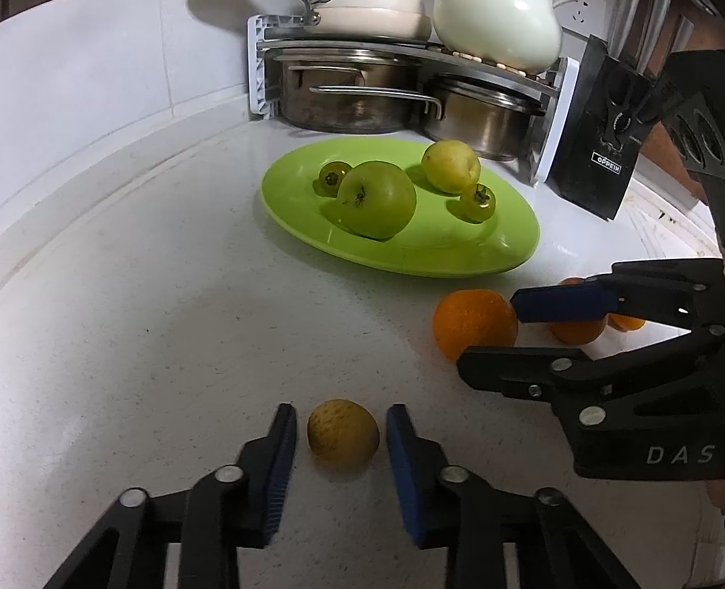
Estimate the camera's range to the small dull-yellow round fruit @ 344,433. Tell me briefly.
Somewhere near 10.6cm.
how far is it the white speckled worktop @ 132,341 to pixel 317,363
Tell me briefly.
approx 10.4cm
Give me the depth of the white speckled worktop @ 132,341. Tell me briefly.
Maybe 14.5cm.
Is pixel 75,207 further away from the camera than pixel 317,363?
Yes
Depth reading at pixel 307,67? Answer in a sentence.
I'd estimate 31.9cm.
